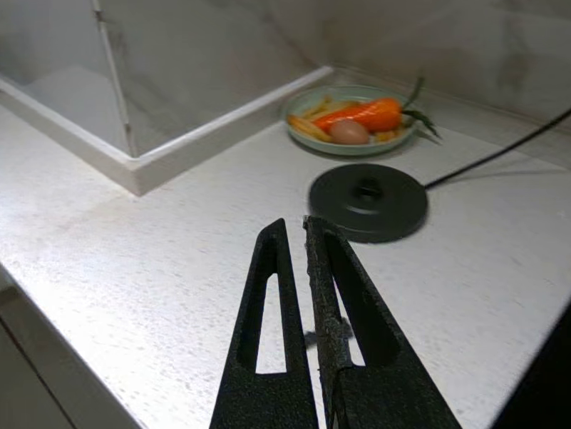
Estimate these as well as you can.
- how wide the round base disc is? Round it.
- Around 0.13m.
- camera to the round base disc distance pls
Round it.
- Around 0.53m.
